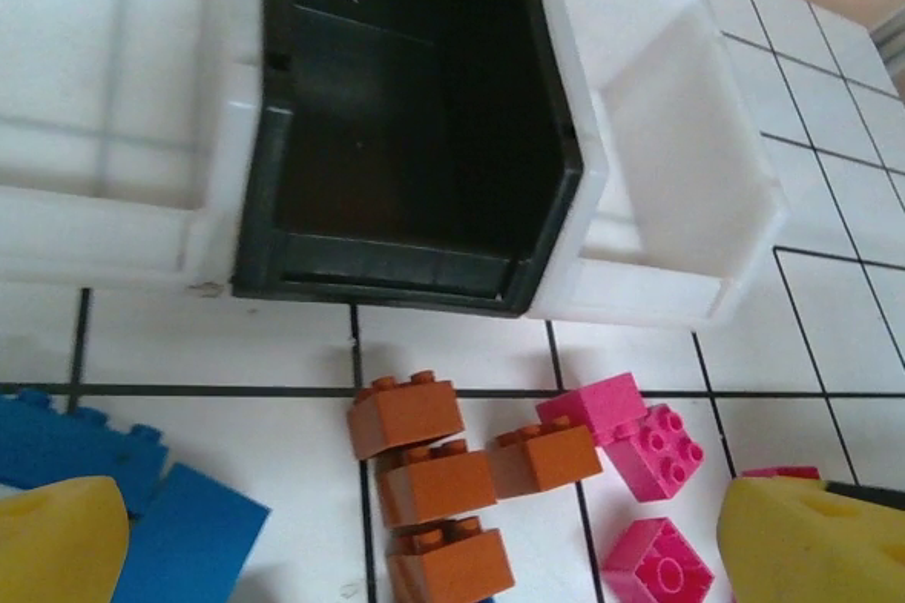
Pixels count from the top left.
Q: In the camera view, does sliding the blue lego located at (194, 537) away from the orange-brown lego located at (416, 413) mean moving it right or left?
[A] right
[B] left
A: B
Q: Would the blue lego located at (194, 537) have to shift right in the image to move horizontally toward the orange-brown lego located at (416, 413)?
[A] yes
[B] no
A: A
